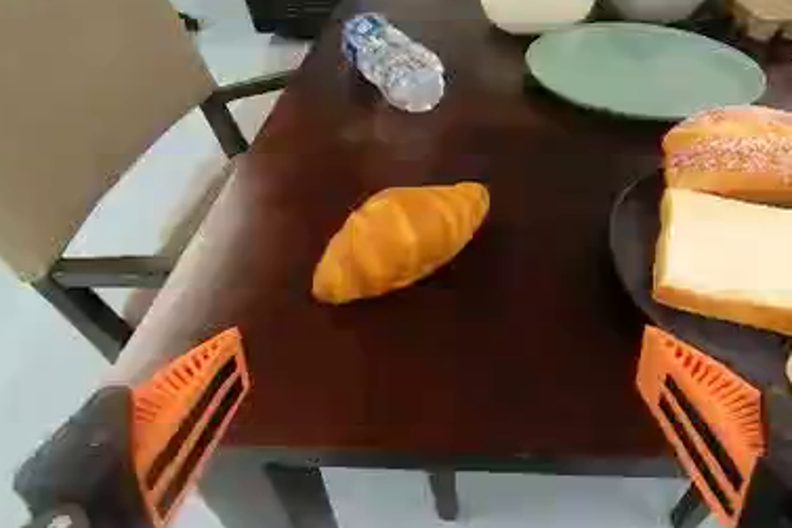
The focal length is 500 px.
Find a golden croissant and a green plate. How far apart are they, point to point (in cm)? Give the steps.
Golden croissant: pixel (404, 242), depth: about 31.0 cm
Green plate: pixel (648, 70), depth: about 57.4 cm
Offset across the image: about 32.4 cm
Depth offset = 57.4 - 31.0 = 26.4 cm
Distance = sqrt(offset across the image^2 + depth offset^2) = sqrt(32.4^2 + 26.4^2) = 41.8 cm
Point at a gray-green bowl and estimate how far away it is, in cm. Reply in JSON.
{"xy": [656, 3], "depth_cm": 65.5}
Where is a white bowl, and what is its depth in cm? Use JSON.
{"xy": [524, 7], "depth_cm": 62.5}
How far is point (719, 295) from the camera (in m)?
0.294
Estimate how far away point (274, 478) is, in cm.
30.9
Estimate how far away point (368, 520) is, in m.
0.862
